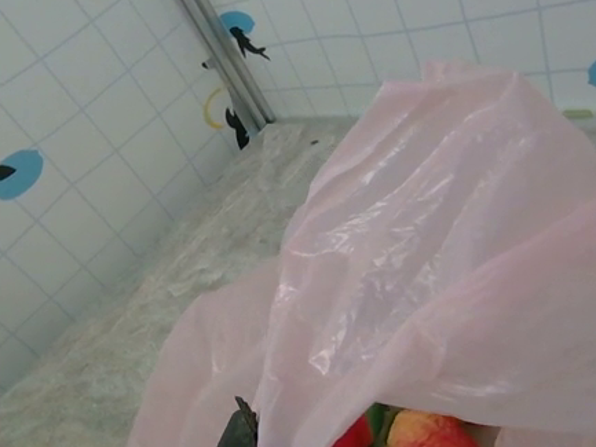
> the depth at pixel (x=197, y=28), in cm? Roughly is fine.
85 cm.
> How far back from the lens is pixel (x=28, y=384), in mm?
Approximately 663 mm.
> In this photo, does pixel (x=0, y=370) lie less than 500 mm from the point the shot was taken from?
No.
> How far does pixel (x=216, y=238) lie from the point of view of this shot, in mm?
Its depth is about 715 mm.
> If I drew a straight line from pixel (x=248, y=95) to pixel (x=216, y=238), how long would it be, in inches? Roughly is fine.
Roughly 12 in.
